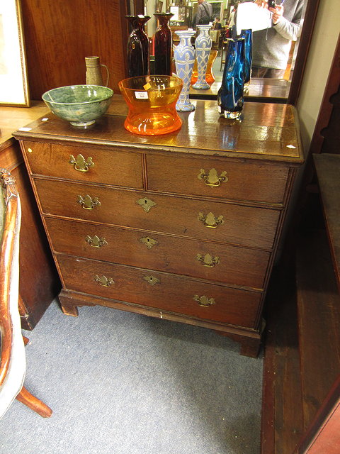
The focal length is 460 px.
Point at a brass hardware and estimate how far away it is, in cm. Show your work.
Pixel: (212, 177)
Opposite edges: (197, 176), (227, 179)
Span in pixels = √((227 - 197)² + (179 - 176)²) = 30 px
Real span ≈ 10.1 cm
Depth = focal length · real span / span in pixels = 460 · 10.1 / 30 = 154.9 cm
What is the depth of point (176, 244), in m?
1.707
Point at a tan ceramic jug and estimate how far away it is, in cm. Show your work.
Pixel: (95, 72)
Opposite edges: (90, 57), (99, 84)
Span in pixels = √((99 - 90)² + (84 - 57)²) = 28 px
Real span ≈ 11.3 cm
Depth = focal length · real span / span in pixels = 460 · 11.3 / 28 = 185.6 cm
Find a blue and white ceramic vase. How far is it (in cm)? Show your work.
Pixel: (184, 68)
Opposite edges: (184, 111), (185, 30)
Span in pixels = √((185 - 184)² + (111 - 30)²) = 81 px
Real span ≈ 29.5 cm
Depth = focal length · real span / span in pixels = 460 · 29.5 / 81 = 167.5 cm
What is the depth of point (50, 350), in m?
2.007
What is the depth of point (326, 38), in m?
1.628
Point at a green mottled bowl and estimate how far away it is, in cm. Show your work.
Pixel: (78, 103)
Opposite edges: (45, 103), (110, 102)
Span in pixels = √((110 - 45)² + (103 - 102)²) = 65 px
Real span ≈ 22.5 cm
Depth = focal length · real span / span in pixels = 460 · 22.5 / 65 = 159.2 cm
